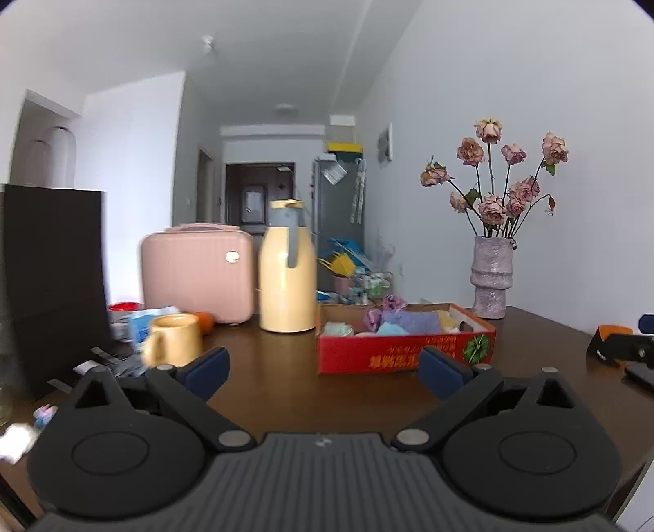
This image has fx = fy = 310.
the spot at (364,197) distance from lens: 330cm
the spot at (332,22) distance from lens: 183cm
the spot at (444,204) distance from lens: 153cm
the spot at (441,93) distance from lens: 140cm
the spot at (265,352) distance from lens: 59cm
